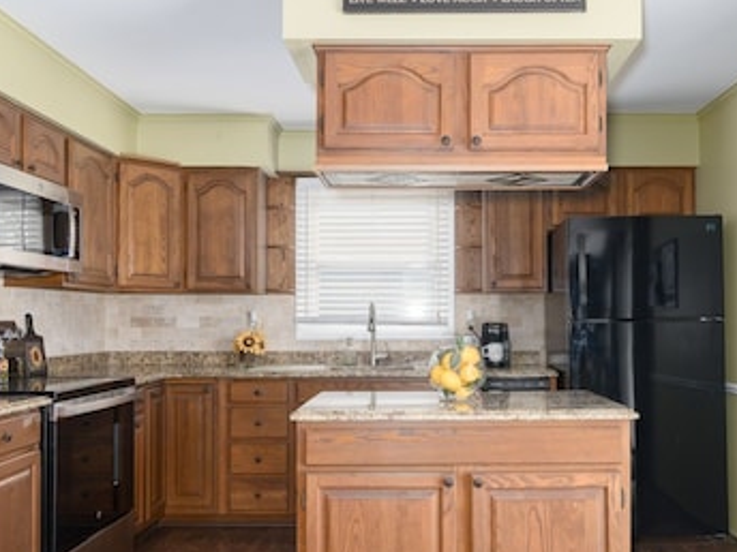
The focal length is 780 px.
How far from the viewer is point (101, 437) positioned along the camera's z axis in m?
3.55

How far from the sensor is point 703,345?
4.01 metres

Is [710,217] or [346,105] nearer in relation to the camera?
[346,105]

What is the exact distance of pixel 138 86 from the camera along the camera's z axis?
436 cm

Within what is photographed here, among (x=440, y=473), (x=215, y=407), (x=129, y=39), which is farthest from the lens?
(x=215, y=407)

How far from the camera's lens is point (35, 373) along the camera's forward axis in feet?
12.7

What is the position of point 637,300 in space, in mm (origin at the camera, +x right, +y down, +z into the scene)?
(1428, 131, 4022)

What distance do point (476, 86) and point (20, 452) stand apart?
217cm

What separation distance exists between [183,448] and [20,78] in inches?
83.4

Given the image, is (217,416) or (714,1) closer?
(714,1)

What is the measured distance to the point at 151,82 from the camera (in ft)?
14.0

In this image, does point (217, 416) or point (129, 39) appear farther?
point (217, 416)

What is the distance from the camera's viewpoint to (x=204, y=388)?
4.50 m

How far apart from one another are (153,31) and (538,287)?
262 cm

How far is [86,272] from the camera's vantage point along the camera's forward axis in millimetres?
4203

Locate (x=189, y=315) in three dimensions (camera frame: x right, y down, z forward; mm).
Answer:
(-1160, 265, 5158)

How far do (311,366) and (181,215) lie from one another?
1.22m

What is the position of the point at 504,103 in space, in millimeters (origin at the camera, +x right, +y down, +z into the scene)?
(508, -637, 2887)

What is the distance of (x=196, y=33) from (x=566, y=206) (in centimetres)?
242

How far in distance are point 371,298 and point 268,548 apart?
1.77 m

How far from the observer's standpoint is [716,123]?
14.4ft

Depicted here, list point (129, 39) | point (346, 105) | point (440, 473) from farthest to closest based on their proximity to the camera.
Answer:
1. point (129, 39)
2. point (346, 105)
3. point (440, 473)

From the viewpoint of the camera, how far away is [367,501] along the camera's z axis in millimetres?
2474
